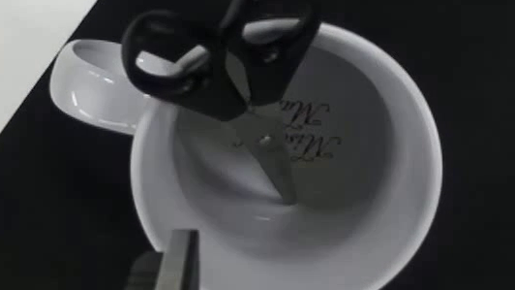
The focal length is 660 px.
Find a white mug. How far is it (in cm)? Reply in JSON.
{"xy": [296, 259], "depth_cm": 23.6}
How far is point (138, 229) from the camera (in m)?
0.30
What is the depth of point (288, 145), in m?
0.28
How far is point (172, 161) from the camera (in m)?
0.23
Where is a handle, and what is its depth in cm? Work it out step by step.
Location: (197, 86)
Opposite edges: (171, 101), (205, 28)
Size in the image = sqrt((205 - 171)**2 + (101 - 28)**2) = 81 px
Physical size ~ 2.1 cm
Depth = focal length * physical size / size in the image = 660 * 2.1 / 81 = 17.1 cm
